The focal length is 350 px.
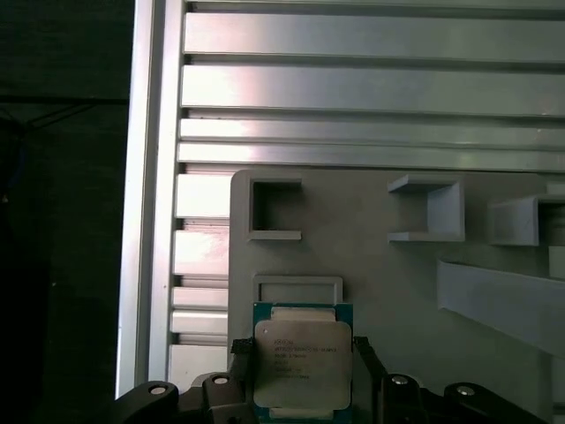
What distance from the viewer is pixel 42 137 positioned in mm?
1118

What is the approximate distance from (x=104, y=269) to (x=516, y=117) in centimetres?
112.4

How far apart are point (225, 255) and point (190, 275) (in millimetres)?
29

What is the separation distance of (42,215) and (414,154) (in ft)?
3.942

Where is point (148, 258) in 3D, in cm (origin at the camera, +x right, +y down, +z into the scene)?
(-9.4, 3.0, 24.8)

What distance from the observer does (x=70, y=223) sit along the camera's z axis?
109.5 cm

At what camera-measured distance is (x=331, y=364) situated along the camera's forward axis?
0.494ft

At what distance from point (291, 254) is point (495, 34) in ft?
0.710

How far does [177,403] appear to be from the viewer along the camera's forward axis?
4.05 inches

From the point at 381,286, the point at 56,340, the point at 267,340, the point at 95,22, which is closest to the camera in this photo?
the point at 267,340

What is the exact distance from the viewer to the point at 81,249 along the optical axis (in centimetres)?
108.7

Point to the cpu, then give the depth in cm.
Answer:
(302,349), 15.1 cm

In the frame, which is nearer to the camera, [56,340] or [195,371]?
[195,371]

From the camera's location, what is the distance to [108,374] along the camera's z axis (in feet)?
3.488

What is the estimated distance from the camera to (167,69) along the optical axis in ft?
0.830

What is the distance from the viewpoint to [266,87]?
251 millimetres

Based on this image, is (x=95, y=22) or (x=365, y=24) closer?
(x=365, y=24)

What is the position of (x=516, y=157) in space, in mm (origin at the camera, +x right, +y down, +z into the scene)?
(167, -41, 246)
